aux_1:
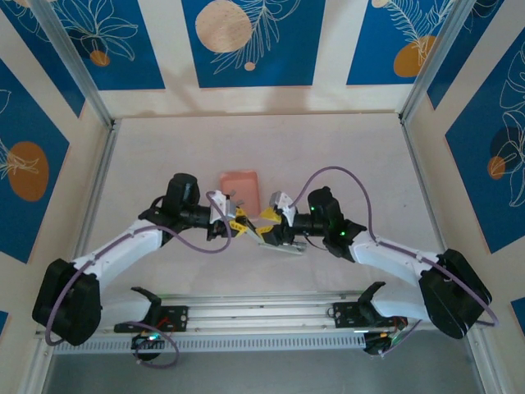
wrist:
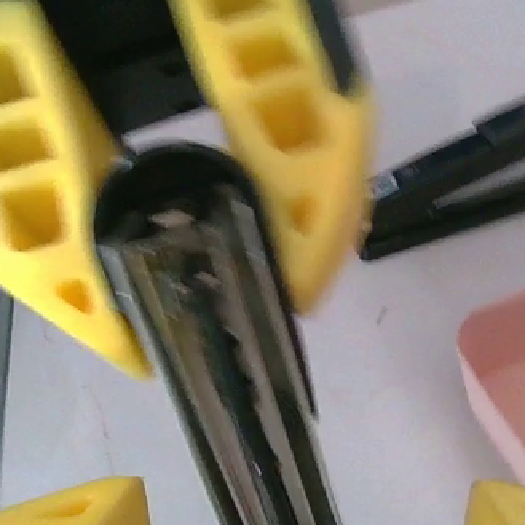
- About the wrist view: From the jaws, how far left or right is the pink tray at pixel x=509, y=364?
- 0.095 m right
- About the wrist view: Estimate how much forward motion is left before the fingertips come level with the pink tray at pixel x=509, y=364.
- about 0.176 m
